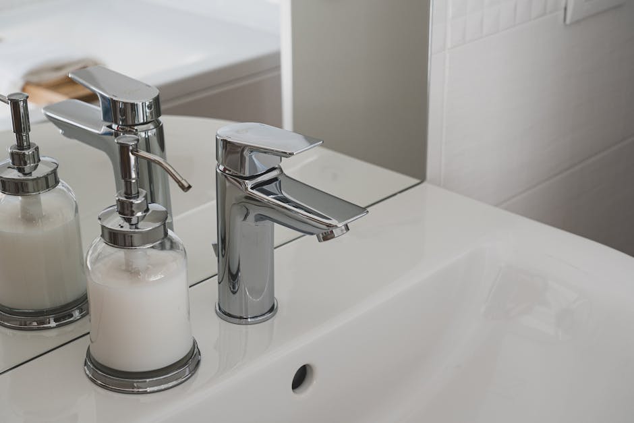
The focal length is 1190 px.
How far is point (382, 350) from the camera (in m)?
1.004
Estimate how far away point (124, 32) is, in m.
0.959
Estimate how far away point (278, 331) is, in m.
0.942
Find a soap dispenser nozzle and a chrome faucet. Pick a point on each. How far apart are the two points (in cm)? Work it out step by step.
Soap dispenser nozzle: at (135, 202), depth ≈ 81.8 cm
Chrome faucet: at (259, 212), depth ≈ 89.6 cm
Offset in the image plane ≈ 8.1 cm
Depth offset = 89.6 - 81.8 = 7.8 cm
Distance = √(offset in the image plane² + depth offset²) = √(8.1² + 7.8²) = 11.2 cm
